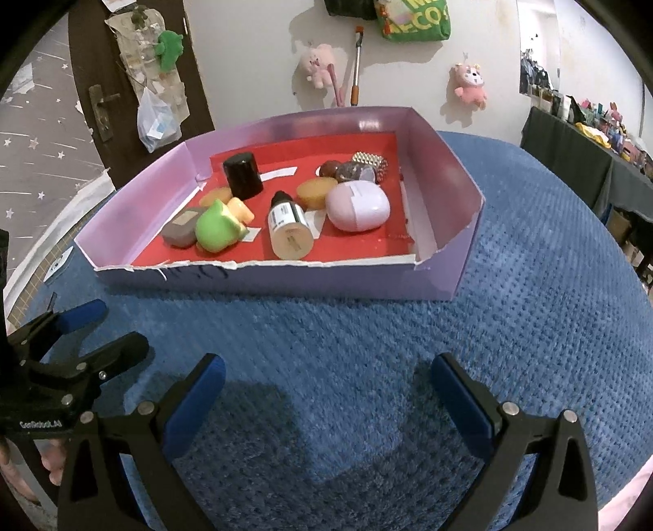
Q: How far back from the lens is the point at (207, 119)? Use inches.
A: 43.5
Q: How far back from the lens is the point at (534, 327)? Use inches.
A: 4.5
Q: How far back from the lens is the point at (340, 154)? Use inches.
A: 10.8
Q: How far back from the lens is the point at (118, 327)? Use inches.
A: 6.2
